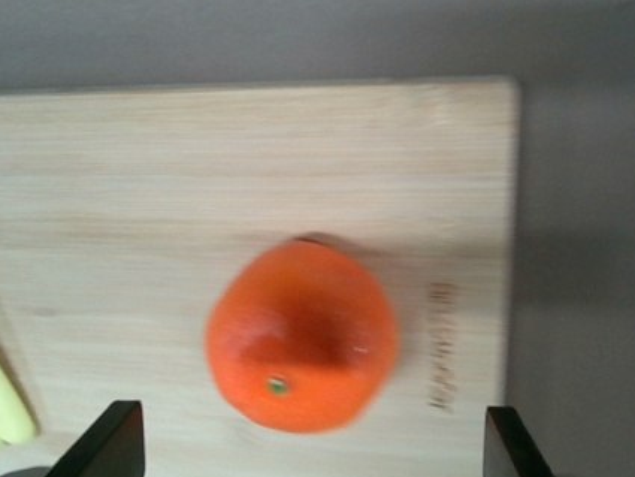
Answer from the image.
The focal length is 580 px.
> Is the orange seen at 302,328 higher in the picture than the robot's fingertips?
Yes.
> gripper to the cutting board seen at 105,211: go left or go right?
Left!
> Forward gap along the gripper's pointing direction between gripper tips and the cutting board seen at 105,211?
101 millimeters ahead.
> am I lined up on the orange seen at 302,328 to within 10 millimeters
No.
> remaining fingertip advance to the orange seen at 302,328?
Still 43 millimeters.
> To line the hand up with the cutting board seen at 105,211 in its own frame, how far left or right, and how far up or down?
You'd move 100 millimeters to the left and 57 millimeters up.
